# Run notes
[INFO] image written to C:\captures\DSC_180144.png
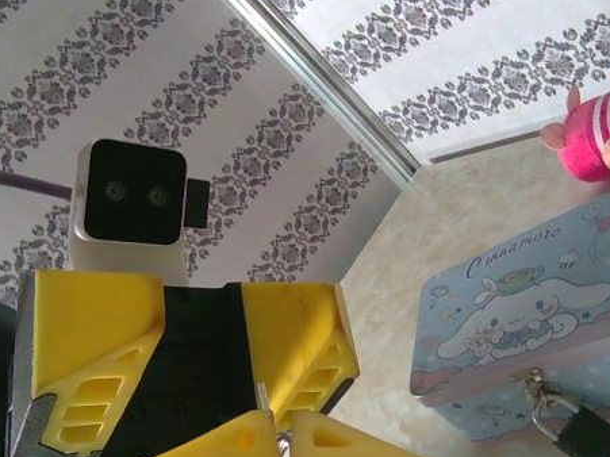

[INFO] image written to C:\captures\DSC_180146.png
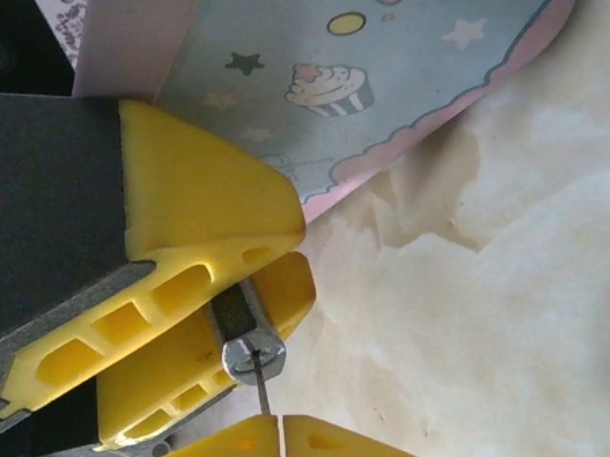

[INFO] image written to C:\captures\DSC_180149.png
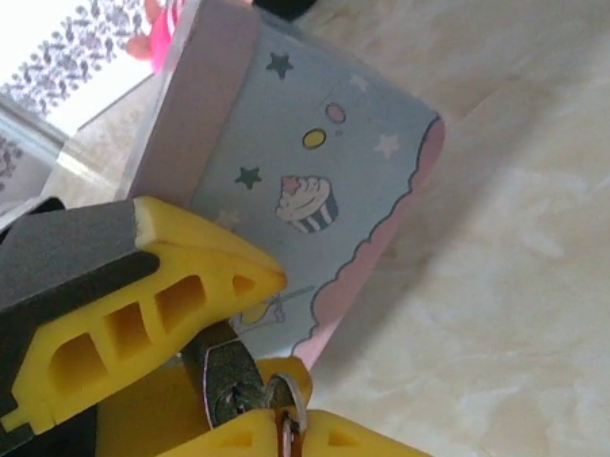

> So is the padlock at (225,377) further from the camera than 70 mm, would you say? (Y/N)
Y
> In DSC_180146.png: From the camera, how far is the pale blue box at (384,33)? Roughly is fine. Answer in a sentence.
It's roughly 88 mm from the lens.
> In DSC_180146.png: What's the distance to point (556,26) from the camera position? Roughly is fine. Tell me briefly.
Depth: 92 mm.
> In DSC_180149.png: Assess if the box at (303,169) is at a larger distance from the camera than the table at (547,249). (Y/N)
N
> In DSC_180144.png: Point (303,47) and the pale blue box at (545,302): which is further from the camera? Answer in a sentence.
It would be point (303,47).
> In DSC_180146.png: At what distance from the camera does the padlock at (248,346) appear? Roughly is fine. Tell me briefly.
About 109 mm from the camera.
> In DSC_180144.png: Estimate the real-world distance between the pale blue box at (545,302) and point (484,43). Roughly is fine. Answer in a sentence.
It comes to 382 mm.
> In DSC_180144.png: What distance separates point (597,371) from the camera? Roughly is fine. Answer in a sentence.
That's 331 mm.
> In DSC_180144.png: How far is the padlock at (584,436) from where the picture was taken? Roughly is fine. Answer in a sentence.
Its depth is about 335 mm.
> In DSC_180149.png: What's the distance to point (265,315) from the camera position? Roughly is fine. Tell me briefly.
Around 166 mm.
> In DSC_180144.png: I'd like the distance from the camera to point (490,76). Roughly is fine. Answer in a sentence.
Point (490,76) sits about 666 mm away.
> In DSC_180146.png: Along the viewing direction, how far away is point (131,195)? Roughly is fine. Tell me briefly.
Somewhere near 81 mm.
